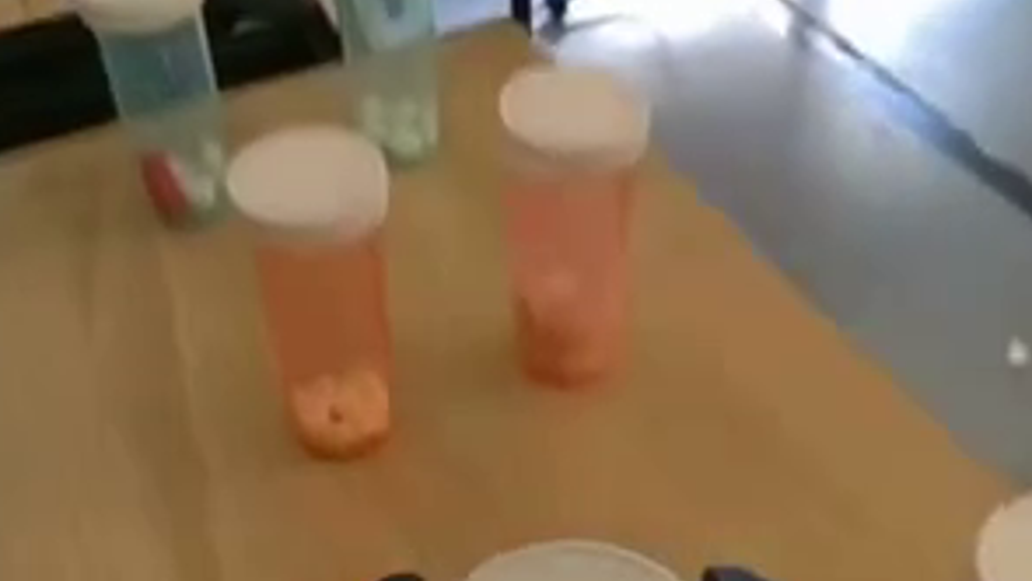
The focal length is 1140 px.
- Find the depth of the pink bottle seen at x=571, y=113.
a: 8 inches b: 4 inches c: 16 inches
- a: 8 inches
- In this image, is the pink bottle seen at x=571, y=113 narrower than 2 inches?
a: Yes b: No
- a: Yes
